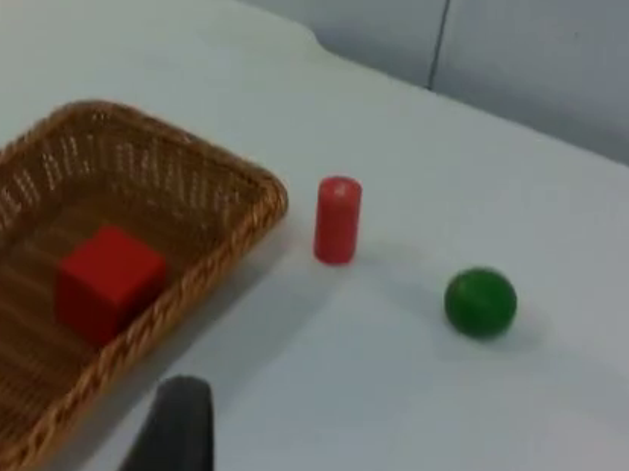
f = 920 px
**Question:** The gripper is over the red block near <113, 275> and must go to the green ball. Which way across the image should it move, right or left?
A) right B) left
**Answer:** A

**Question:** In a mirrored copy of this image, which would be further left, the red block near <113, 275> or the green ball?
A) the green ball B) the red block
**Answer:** A

